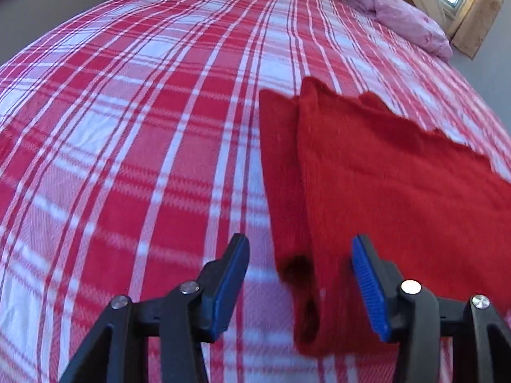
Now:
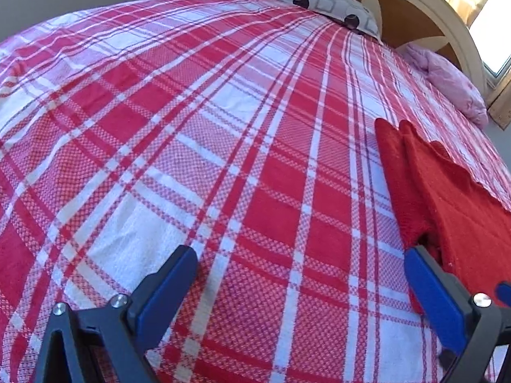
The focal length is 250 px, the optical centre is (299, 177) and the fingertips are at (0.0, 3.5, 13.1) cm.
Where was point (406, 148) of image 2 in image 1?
[298, 118]
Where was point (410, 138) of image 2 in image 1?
[308, 102]
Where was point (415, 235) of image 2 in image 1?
[285, 257]
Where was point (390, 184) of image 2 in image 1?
[266, 179]
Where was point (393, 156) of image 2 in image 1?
[273, 138]
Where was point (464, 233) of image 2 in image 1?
[392, 217]
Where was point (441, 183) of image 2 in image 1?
[362, 149]
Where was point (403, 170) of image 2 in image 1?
[285, 154]
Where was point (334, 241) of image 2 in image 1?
[175, 283]
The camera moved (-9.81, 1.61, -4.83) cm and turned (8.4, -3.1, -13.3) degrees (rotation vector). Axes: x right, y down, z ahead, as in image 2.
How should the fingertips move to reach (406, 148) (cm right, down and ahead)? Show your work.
Match in image 1: (298, 118)
Lens distortion: too large to triangulate
Depth by eye: about 25.4 cm
Right of the camera: about 11.7 cm
Down from the camera: about -3.2 cm
Offset = (right, down, depth) - fingertips = (11.7, -3.2, 25.4) - (0.0, 3.5, 13.1) = (11.7, -6.7, 12.3) cm
Between the fingers? no
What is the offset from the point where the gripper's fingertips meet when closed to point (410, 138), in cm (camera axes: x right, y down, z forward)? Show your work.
Match in image 1: (308, 102)
Lens distortion: too large to triangulate
Depth by eye: about 26.6 cm
Right of the camera: about 12.9 cm
Down from the camera: about -4.5 cm
Offset = (right, down, depth) - fingertips = (12.9, -4.5, 26.6) - (0.0, 3.5, 13.1) = (12.9, -8.0, 13.5) cm
Between the fingers? no
